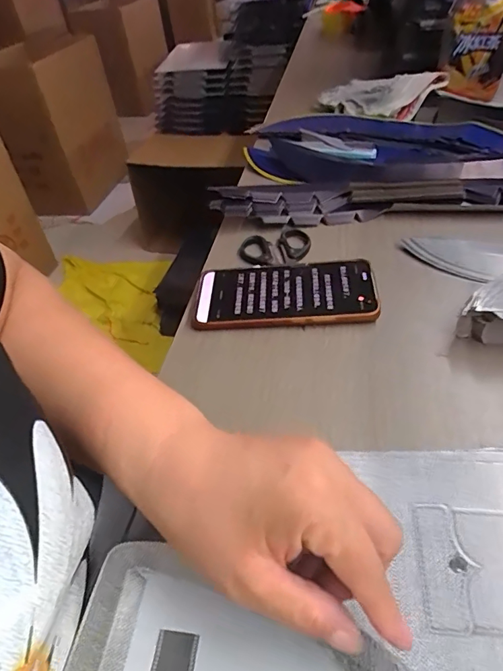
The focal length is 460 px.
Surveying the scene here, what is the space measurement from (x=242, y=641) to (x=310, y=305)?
25.8 centimetres

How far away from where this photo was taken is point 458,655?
21.0 cm

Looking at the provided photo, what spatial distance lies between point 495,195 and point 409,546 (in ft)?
1.322

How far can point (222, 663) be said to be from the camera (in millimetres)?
216

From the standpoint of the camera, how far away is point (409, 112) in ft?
2.327

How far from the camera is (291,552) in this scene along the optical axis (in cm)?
19.0

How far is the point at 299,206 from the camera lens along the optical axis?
0.522m

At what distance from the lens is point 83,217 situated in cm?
251.9

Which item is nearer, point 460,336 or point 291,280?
point 460,336

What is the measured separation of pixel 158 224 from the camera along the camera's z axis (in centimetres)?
183.8

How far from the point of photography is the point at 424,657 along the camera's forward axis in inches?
8.24

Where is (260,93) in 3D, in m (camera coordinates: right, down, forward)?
(0.036, -0.976, 1.849)

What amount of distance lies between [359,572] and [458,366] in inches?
8.57

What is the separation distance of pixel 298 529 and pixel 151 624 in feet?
0.358

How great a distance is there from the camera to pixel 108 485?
250 mm

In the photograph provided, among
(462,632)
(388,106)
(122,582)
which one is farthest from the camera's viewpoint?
(388,106)

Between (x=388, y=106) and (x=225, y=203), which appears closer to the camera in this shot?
(x=225, y=203)

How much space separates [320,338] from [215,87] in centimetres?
189.8

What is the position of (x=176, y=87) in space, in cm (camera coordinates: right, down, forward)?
(-31.1, -102.7, 190.0)

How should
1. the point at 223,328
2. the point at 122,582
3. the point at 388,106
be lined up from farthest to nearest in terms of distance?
1. the point at 388,106
2. the point at 223,328
3. the point at 122,582

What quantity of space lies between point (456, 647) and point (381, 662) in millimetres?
45

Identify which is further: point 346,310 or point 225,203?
point 225,203

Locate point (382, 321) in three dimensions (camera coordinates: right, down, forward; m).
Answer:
(0.111, -0.012, 0.388)
